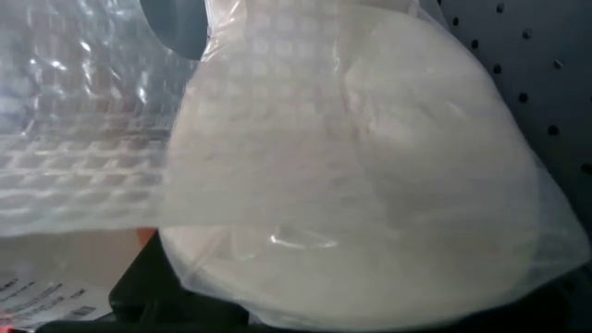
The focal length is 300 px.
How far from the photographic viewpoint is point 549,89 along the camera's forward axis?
156 mm

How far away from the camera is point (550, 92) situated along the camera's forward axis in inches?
6.12

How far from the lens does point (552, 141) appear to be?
155 mm
